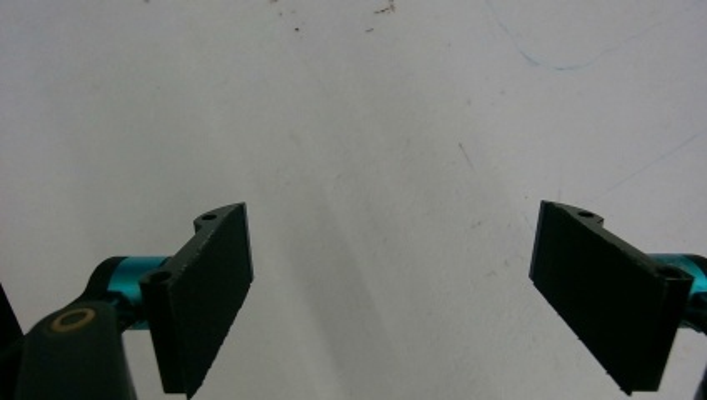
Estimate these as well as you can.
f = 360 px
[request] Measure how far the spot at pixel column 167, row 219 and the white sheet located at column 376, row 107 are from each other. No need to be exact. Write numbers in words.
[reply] five inches
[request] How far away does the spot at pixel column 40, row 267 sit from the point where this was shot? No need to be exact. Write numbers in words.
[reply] seven inches
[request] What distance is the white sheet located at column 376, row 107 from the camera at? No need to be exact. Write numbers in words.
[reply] eight inches
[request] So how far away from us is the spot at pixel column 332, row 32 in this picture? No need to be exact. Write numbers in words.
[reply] eight inches
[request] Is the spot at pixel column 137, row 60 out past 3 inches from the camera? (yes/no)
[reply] yes
